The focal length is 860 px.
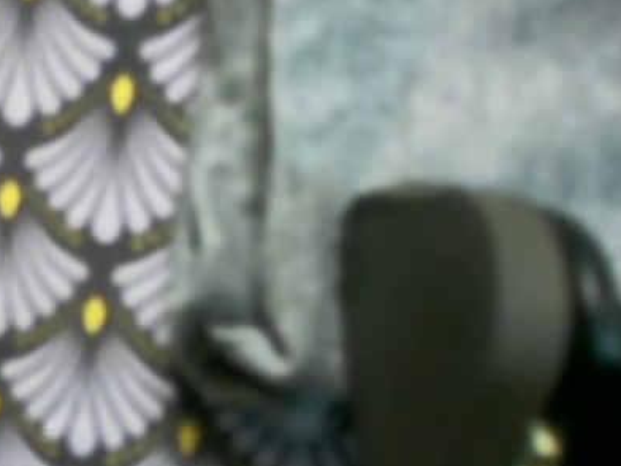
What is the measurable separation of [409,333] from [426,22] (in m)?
0.08

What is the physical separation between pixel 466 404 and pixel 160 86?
0.10m

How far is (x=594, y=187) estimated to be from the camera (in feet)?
0.49

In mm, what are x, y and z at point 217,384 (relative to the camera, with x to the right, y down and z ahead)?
(-17, 27, 154)

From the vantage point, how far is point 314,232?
0.15 meters

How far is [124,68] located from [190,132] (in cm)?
1.7

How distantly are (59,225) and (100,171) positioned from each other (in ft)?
0.04

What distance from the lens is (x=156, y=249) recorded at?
0.511 ft

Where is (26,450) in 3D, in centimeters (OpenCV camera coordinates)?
(-5.4, 4.2, 15.7)

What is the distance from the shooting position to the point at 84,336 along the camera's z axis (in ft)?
0.51

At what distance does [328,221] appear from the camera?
0.15 metres

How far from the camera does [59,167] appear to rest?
15.7 centimetres

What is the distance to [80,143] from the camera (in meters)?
0.16

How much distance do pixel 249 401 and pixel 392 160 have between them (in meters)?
0.05

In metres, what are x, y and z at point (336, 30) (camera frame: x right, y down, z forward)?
(0.003, -0.033, 0.152)

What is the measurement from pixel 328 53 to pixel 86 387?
0.07 metres

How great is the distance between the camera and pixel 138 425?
15.6 centimetres

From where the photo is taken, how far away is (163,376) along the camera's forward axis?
6.16 inches
